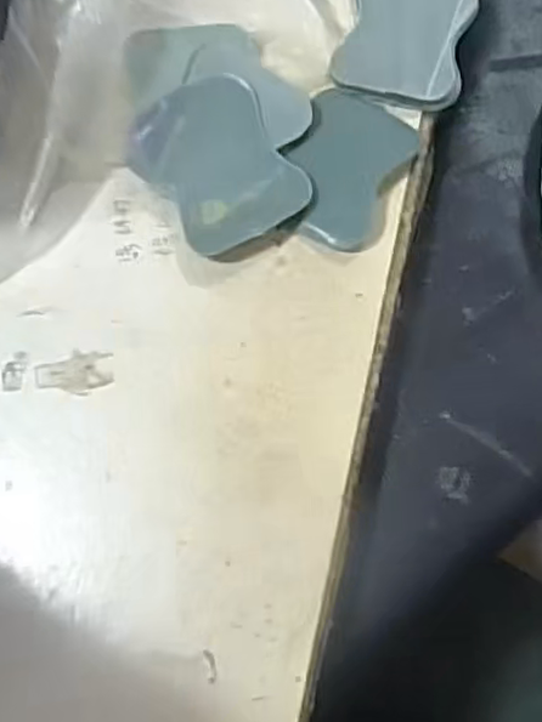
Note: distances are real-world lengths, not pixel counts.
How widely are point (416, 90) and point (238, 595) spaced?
9.37 inches

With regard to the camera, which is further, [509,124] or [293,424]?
[509,124]

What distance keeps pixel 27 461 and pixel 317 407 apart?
0.396 ft

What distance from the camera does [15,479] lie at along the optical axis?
0.331 m

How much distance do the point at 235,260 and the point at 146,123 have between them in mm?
69

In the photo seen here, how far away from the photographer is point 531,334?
0.330 meters

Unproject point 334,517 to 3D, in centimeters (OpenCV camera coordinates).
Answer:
(2.7, 6.3, 30.4)

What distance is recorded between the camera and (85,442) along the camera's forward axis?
328mm

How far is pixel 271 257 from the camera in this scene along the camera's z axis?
340 millimetres

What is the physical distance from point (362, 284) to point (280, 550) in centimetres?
11.8

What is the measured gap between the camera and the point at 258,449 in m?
0.318

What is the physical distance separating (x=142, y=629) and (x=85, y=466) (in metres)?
0.069

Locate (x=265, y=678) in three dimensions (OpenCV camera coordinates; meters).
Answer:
(0.000, 0.120, 0.289)

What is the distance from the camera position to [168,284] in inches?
13.47

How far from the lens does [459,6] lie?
0.358 m

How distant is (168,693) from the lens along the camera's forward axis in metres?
0.295

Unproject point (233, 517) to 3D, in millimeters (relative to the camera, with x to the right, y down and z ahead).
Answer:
(-13, 63, 311)

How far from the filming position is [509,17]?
37.6 centimetres

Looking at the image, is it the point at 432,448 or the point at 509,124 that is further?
the point at 509,124

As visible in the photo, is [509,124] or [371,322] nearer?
[371,322]

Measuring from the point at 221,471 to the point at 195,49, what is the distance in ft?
0.654
